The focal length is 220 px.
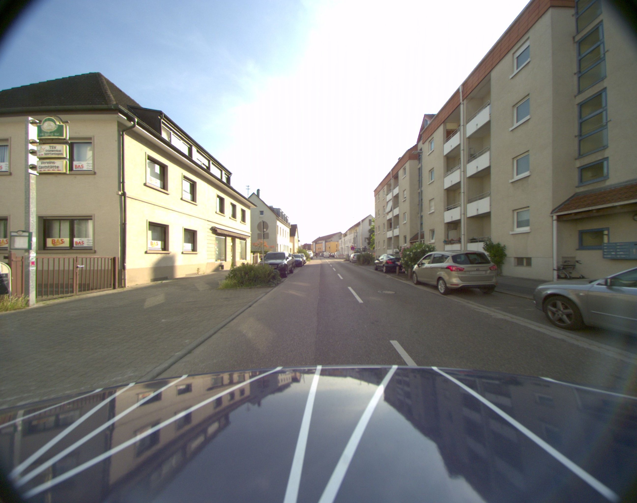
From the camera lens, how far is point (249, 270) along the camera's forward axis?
453 inches

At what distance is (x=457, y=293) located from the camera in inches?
287

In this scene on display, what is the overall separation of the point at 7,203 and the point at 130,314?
900 cm

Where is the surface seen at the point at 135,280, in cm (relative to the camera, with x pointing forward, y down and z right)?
(988, 118, -815)

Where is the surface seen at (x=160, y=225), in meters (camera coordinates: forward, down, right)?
(11.34, -1.44, -8.10)

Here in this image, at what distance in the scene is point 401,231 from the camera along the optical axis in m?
28.5

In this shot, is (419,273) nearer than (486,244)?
Yes

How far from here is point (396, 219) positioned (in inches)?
1234

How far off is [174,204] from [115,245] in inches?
169

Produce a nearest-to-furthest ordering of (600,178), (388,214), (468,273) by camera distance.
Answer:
(468,273), (600,178), (388,214)

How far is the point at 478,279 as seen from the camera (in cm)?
720

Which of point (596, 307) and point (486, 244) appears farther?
point (486, 244)

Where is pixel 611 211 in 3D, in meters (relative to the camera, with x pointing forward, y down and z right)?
(7.70, -1.45, 10.04)

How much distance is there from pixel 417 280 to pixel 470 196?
9.70 metres

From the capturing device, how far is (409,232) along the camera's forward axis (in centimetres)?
2588

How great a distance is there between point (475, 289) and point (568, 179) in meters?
7.74

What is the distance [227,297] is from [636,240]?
1486 centimetres

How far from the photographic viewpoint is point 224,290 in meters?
9.57

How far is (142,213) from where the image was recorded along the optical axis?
10.3 m

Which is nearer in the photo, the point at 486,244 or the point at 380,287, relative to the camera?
the point at 380,287

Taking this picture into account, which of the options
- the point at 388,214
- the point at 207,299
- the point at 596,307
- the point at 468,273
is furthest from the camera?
the point at 388,214

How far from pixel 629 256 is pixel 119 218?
1916 cm

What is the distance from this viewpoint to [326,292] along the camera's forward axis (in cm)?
961
